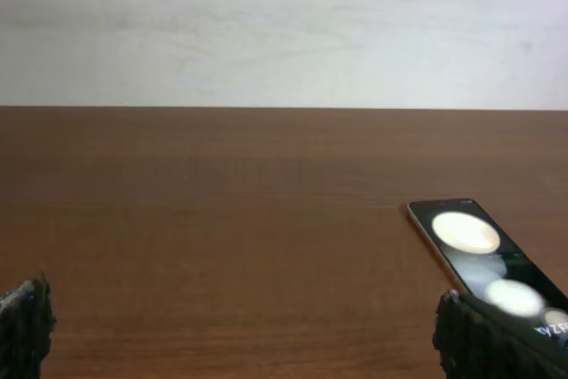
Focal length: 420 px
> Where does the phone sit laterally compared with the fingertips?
0.198 m right
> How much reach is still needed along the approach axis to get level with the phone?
Approximately 0.193 m
